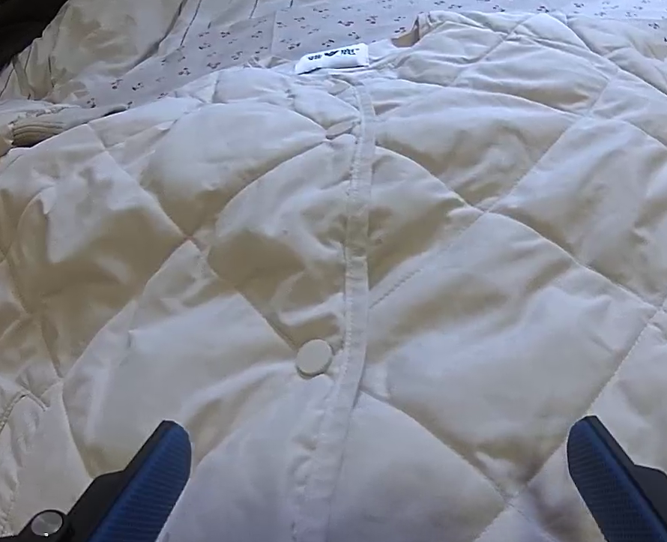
How far back from the lens is the spot at [621, 380] (inches)? Roughly is fine. Tell me briefly. Roughly 5 in from the viewpoint.
what is distance between the spot at [164, 381] and the spot at [621, 380]
In inches, please. Roughly is fine. Tell me briefly. 6 in or so.
Guess how far the spot at [126, 287] is from the lens. In inches, please. Roughly is fine. Tell me briefly. Close to 8 in.
